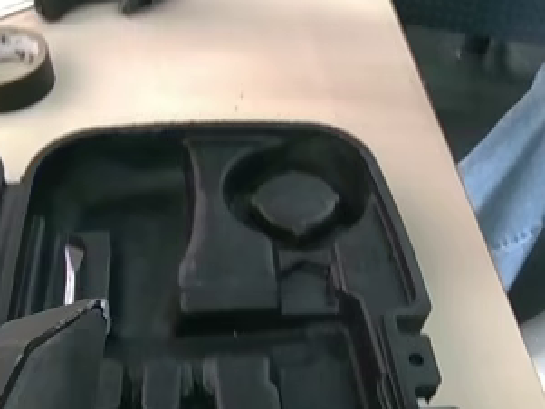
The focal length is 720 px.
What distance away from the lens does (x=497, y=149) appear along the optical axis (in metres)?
0.83

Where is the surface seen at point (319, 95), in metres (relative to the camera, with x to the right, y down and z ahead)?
(0.023, -0.054, 0.363)

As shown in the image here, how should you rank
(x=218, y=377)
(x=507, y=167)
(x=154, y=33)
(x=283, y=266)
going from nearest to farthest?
(x=218, y=377)
(x=283, y=266)
(x=154, y=33)
(x=507, y=167)

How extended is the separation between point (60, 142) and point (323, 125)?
106mm

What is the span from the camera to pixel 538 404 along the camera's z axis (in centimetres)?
24.1

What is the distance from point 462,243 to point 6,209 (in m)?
0.18

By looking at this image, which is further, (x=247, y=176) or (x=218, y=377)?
(x=247, y=176)

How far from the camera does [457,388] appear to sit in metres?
0.24

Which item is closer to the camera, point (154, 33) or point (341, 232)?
point (341, 232)

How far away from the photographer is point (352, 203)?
284 mm

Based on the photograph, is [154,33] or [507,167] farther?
[507,167]

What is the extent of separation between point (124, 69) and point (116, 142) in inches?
3.42

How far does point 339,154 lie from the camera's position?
11.69 inches

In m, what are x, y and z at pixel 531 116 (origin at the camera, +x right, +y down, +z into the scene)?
(0.291, -0.098, 0.811)

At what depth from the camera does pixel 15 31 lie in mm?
376

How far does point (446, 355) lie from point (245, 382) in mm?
80

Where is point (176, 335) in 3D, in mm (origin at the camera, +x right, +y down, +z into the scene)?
(-33, 46, 246)

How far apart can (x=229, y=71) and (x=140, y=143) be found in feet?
0.30

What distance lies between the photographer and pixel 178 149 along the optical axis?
303 mm

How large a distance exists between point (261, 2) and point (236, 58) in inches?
2.18

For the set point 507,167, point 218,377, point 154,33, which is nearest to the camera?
point 218,377

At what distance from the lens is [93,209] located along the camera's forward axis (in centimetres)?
28.7

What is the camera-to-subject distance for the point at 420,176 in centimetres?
32.3
